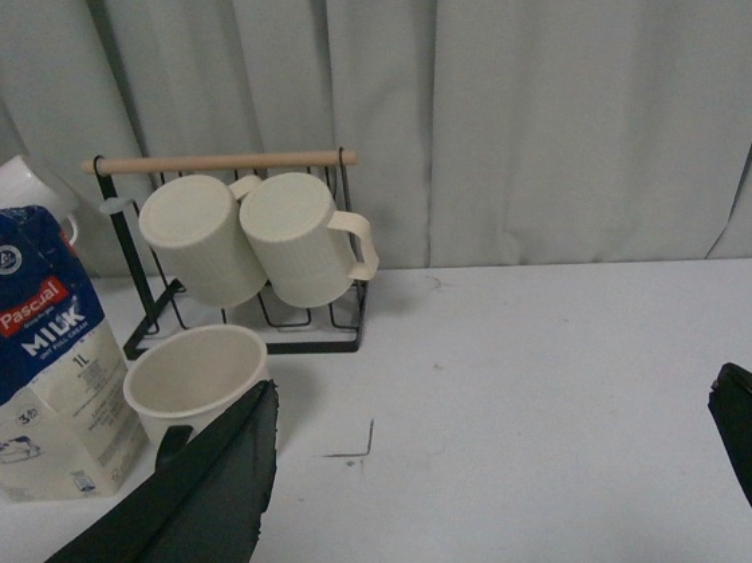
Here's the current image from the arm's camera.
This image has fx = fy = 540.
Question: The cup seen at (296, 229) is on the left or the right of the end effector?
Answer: Left

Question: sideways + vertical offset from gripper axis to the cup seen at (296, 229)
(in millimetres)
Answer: Left 111 millimetres, down 113 millimetres

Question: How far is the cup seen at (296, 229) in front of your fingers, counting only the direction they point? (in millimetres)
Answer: 292 millimetres

